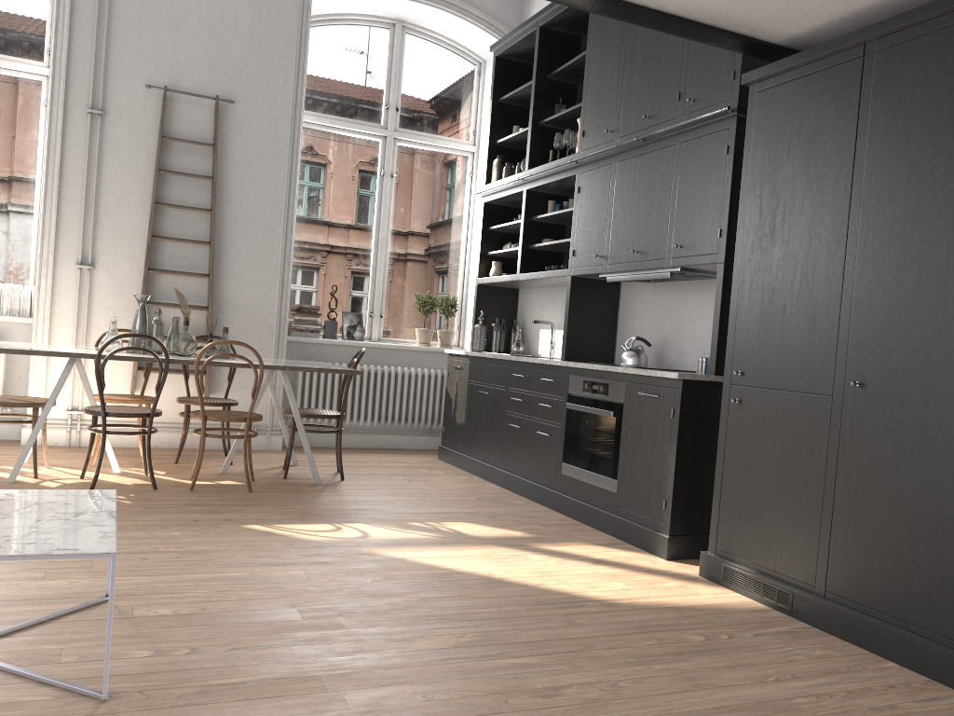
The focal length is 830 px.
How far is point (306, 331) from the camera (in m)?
7.237
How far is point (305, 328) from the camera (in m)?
7.236
